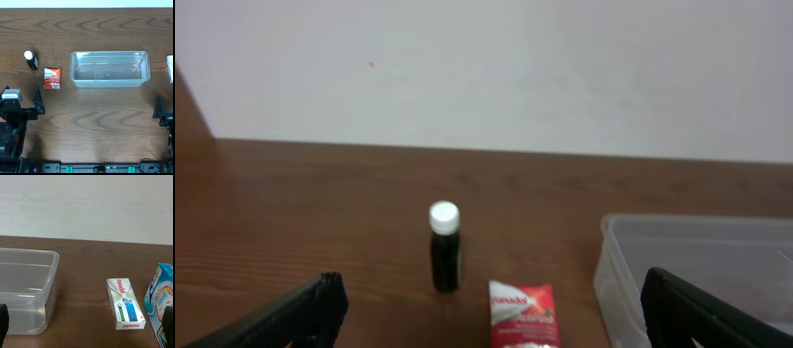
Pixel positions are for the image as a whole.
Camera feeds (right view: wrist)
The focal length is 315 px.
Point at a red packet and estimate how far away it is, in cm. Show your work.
Position in the image: (523, 311)
Opposite edges: (490, 313), (556, 313)
Size in pixels = 556 − 490 = 66 px
Physical size ≈ 6.7 cm
Depth = focal length × physical size / size in pixels = 315 × 6.7 / 66 = 32.0 cm
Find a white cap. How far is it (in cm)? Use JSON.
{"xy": [444, 217], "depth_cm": 31.8}
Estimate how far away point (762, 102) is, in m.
0.582
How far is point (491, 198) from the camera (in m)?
0.521
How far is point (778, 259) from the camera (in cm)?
38.7
